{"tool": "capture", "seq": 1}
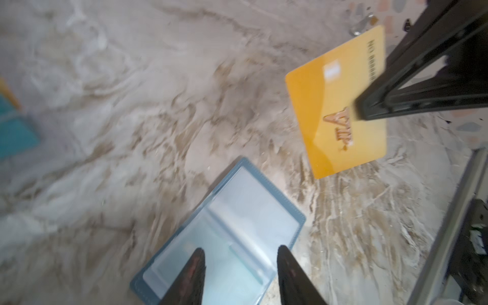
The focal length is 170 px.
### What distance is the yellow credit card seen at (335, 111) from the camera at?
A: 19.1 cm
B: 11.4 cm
B

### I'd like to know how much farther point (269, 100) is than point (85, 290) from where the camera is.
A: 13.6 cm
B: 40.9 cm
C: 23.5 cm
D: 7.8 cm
A

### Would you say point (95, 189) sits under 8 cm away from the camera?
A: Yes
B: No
B

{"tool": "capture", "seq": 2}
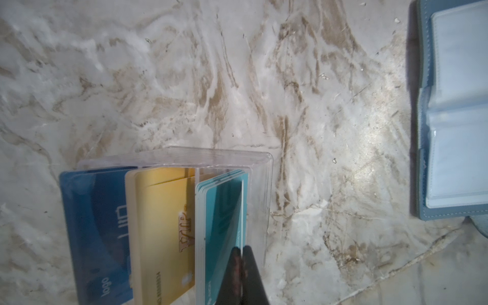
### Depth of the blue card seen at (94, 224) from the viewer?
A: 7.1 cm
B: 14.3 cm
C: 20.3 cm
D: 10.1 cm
D

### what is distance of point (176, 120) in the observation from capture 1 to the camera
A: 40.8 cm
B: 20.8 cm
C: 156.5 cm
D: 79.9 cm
B

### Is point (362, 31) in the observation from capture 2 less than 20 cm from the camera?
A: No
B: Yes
B

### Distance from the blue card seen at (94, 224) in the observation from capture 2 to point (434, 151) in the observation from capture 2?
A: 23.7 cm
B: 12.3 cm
A

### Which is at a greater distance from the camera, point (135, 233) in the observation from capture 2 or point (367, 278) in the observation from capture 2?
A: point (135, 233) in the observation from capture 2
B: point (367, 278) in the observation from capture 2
B

